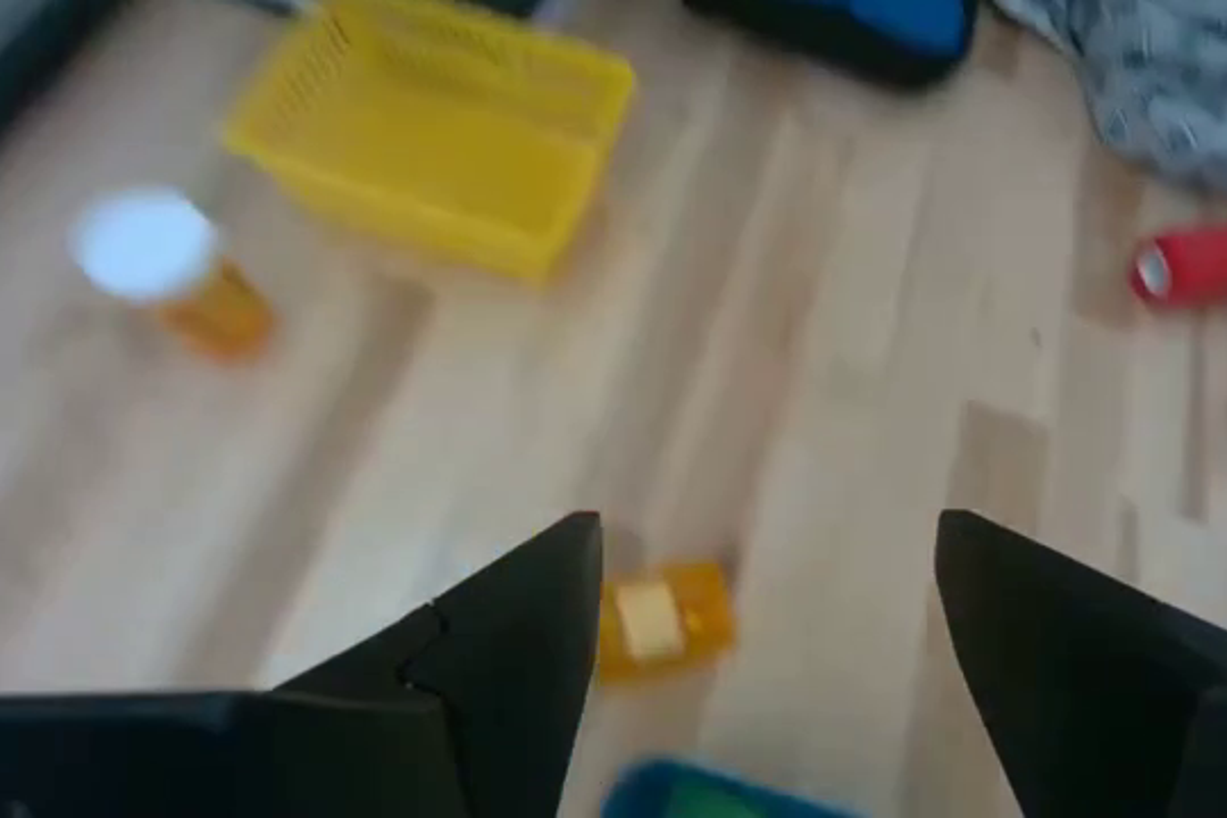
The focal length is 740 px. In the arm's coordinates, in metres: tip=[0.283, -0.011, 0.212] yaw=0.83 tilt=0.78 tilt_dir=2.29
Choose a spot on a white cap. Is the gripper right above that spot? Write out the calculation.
White cap: at (146, 239)
Where the gripper would land: (679, 681)
Error right in the image: about -0.218 m
Error up in the image: about 0.153 m
Image right, in the arm's axes = (cos(yaw), sin(yaw)) = (cos(0.83), sin(0.83)) = (0.675, 0.738)
Image up, in the arm's axes = (-sin(yaw), cos(yaw)) = (-0.738, 0.675)
Move = error right * image right + error up * image up = -0.218 * (0.675, 0.738) + 0.153 * (-0.738, 0.675) = (-0.260, -0.058) m
Goal = tip + move = (0.283, -0.011) + (-0.260, -0.058) = (0.023, -0.069) m
Length of the move = sqrt((-0.260)^2 + (-0.058)^2) = 0.266 m
Lined up (within 0.02 m)? 0.266 >= 0.02, so no
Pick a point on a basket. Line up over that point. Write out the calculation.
Basket: at (428, 117)
Where the gripper would land: (679, 681)
Error right in the image: about -0.146 m
Error up in the image: about 0.289 m
Image right, in the arm's axes = (cos(yaw), sin(yaw)) = (cos(0.83), sin(0.83)) = (0.675, 0.738)
Image up, in the arm's axes = (-sin(yaw), cos(yaw)) = (-0.738, 0.675)
Move = error right * image right + error up * image up = -0.146 * (0.675, 0.738) + 0.289 * (-0.738, 0.675) = (-0.312, 0.087) m
Goal = tip + move = (0.283, -0.011) + (-0.312, 0.087) = (-0.029, 0.076) m
Length of the move = sqrt((-0.312)^2 + 0.087^2) = 0.324 m
Lined up already (within 0.02 m)? 0.324 >= 0.02, so no
